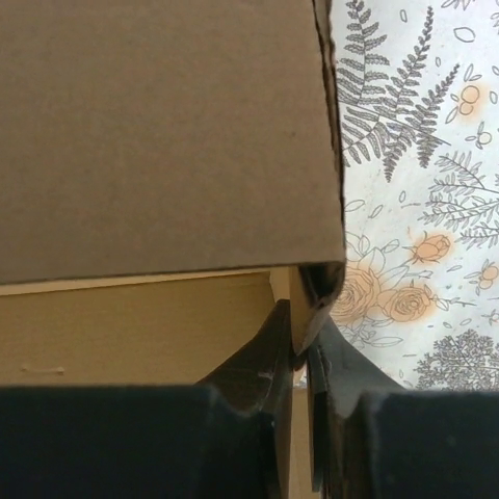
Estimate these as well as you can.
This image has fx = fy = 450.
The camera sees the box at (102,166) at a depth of 2.5 inches.
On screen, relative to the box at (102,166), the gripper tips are lower.
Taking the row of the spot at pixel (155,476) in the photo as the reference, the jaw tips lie above it.
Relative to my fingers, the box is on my left.
